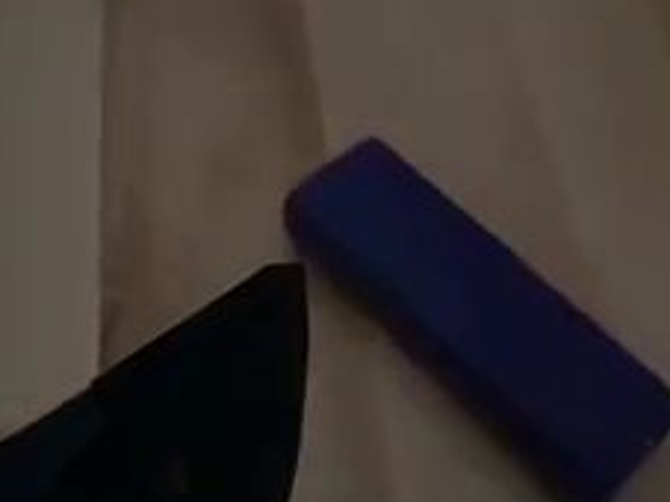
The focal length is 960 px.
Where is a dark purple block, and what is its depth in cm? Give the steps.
Pixel: (485, 323)
Edge pixels: (328, 167), (637, 468)
Apparent size = sqrt((637 - 328)^2 + (468 - 167)^2) = 431 px
Real size: about 7.7 cm
Distance = focal length * real size / apparent size = 960 * 7.7 / 431 = 17.2 cm
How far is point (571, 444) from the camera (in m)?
0.156
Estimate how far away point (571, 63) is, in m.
0.226
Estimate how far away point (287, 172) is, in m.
0.198
